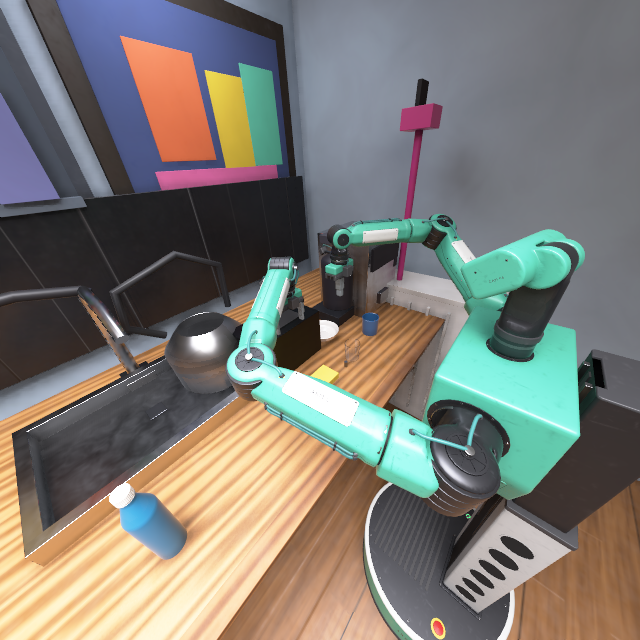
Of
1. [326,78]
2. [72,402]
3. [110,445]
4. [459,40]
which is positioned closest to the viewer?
[110,445]

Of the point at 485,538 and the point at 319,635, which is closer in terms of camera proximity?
the point at 485,538

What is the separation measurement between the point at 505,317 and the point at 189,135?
1620 millimetres

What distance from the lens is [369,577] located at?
3.431 feet

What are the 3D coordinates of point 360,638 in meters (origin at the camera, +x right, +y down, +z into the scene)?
(0.169, 1.329, 1.018)

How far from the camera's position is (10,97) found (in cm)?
84.4

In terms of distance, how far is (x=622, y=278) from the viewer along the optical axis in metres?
1.124

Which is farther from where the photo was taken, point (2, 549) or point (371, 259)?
point (371, 259)

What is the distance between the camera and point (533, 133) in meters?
1.102

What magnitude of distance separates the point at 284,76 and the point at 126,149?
112.4cm

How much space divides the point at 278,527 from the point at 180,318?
134.4 cm

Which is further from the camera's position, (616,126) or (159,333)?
(616,126)

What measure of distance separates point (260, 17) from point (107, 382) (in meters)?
2.078

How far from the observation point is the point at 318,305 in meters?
1.458

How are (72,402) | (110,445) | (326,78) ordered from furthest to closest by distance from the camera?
1. (326,78)
2. (72,402)
3. (110,445)

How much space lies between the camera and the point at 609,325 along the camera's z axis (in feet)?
4.010

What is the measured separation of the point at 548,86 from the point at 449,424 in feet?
4.897

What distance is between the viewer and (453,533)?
3.532ft

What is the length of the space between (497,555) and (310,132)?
2.368m

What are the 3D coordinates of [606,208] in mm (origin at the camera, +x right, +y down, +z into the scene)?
(1249, -486, 1064)

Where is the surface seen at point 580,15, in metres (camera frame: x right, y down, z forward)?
(0.963, -1.126, 0.902)

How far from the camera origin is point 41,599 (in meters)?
0.537

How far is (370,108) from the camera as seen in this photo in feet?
4.817
